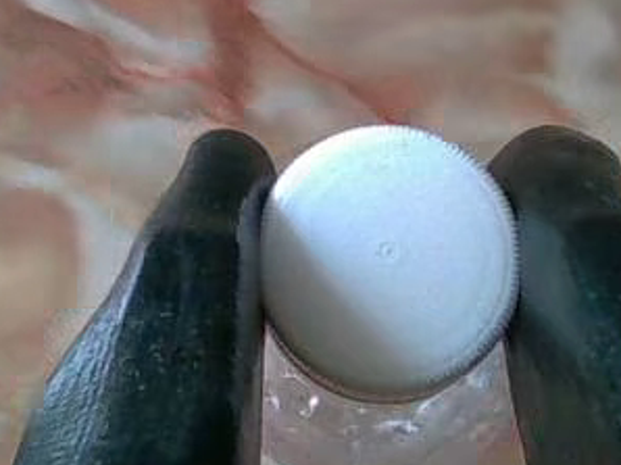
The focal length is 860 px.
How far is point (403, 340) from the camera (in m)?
0.08
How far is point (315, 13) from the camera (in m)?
0.28
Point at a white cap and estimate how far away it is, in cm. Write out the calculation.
Location: (390, 265)
Edges: (389, 128), (389, 399)
Apparent size = 399 - 128 = 271 px
True size ≈ 2.8 cm
Depth = focal length · true size / apparent size = 860 · 2.8 / 271 = 8.9 cm
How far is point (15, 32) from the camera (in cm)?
28.0
